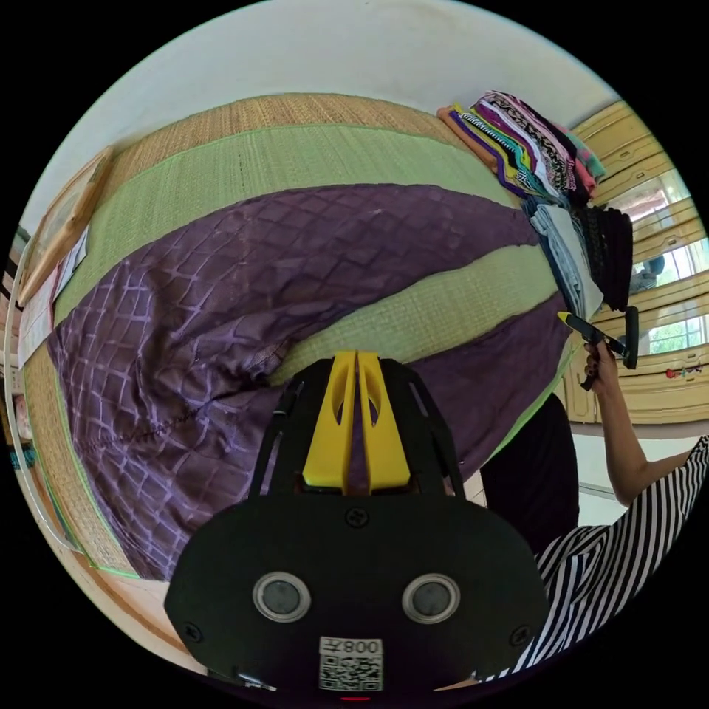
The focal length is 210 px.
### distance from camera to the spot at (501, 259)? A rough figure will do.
453 mm

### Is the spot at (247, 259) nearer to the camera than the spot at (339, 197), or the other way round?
the spot at (247, 259)

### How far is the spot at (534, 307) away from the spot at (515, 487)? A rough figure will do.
498 mm

